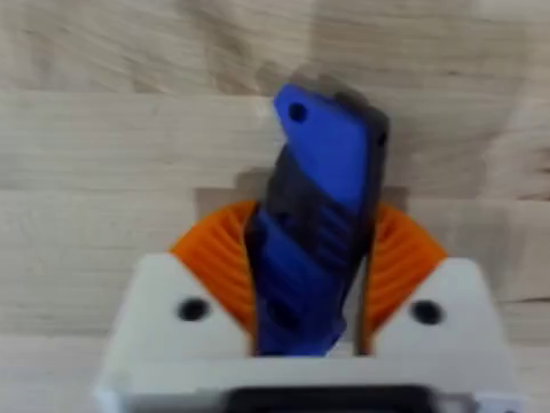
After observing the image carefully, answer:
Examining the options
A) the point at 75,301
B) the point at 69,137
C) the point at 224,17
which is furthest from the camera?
the point at 75,301

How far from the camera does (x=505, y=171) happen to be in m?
0.205

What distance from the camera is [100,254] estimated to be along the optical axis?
23.4 cm

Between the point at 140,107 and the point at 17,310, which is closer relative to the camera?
the point at 140,107

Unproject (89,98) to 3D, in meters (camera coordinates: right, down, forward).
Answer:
(-0.085, -0.050, 0.196)

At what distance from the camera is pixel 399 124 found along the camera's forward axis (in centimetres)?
19.6

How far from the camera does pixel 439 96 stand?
19.0 centimetres

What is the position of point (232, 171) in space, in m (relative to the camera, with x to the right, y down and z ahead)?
(-0.021, -0.017, 0.210)

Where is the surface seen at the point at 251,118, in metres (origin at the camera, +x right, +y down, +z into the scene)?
(-0.011, -0.041, 0.198)

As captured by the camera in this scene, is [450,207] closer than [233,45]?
No

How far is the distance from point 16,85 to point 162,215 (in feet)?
0.286

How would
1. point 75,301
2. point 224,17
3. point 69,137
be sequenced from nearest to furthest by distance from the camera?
point 224,17, point 69,137, point 75,301

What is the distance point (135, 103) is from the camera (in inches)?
7.75

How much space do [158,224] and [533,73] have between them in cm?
19.6

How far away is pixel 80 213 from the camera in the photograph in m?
0.223

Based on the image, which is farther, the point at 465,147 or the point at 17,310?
the point at 17,310

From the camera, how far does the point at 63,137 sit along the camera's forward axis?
205 millimetres

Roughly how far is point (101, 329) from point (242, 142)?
0.481 ft

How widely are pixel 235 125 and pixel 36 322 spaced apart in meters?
0.172

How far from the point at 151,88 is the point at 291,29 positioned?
69 mm

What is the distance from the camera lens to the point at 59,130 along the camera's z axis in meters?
0.204

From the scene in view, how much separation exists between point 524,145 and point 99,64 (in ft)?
0.665

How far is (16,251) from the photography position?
0.234 meters
